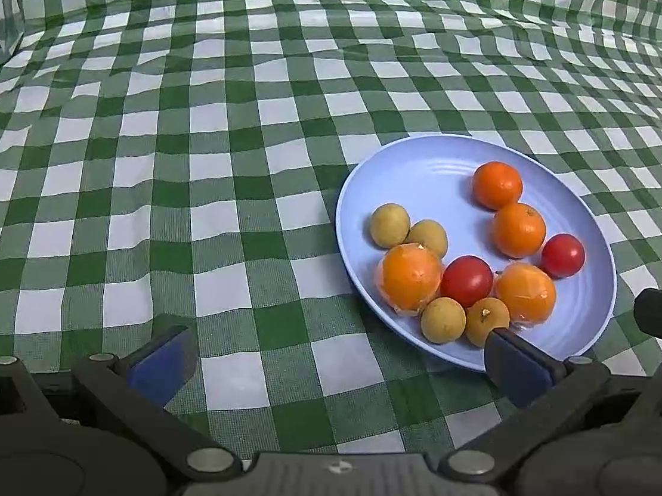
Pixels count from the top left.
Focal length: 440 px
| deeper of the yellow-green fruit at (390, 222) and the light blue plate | the light blue plate |
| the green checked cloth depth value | 48 cm |
